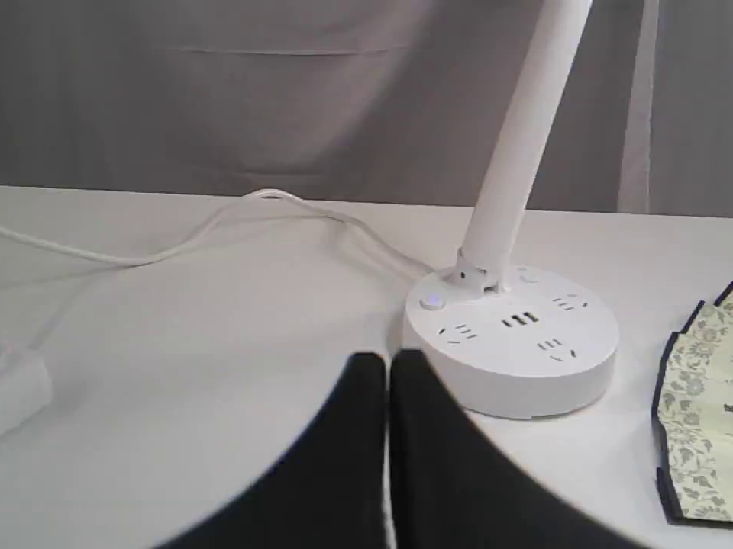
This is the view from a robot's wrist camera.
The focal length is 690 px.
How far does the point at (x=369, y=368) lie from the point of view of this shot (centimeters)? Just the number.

11.0

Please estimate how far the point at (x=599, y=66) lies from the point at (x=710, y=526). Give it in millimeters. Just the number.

1142

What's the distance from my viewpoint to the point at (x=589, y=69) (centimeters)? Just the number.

133.6

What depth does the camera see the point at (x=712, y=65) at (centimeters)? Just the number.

131.7

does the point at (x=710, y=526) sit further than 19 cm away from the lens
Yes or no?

yes

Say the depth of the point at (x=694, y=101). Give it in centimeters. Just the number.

134.2

